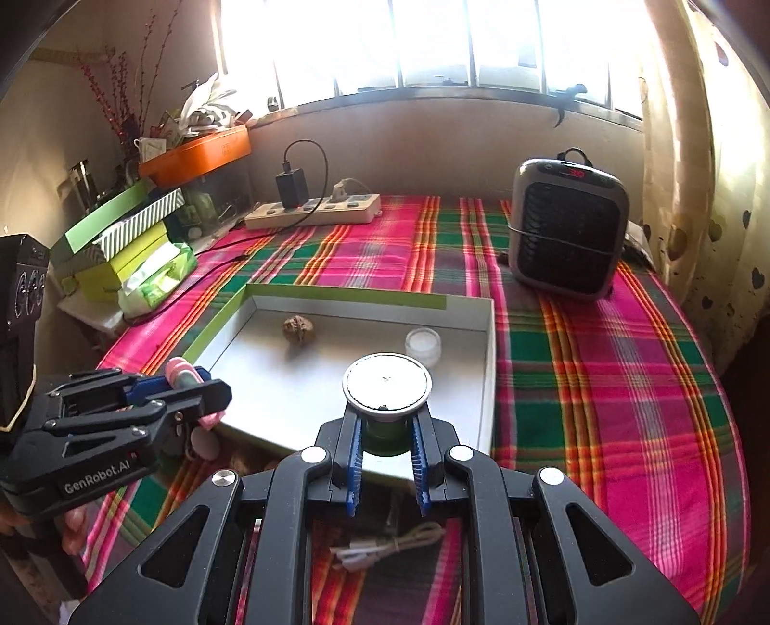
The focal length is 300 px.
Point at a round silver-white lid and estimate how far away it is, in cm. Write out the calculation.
Position in the image: (386, 387)
Endpoints: (343, 387), (431, 387)
Apparent size = 431 − 343 = 88 px
True size ≈ 3.3 cm
Depth = focal length × true size ÷ apparent size = 300 × 3.3 ÷ 88 = 11.2 cm
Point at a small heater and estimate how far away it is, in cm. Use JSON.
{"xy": [568, 209], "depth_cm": 20.9}
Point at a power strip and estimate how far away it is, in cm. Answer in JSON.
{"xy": [359, 209], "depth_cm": 43.5}
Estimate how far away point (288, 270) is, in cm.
36.1
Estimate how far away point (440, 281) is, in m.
0.307
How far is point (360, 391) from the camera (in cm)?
10.8
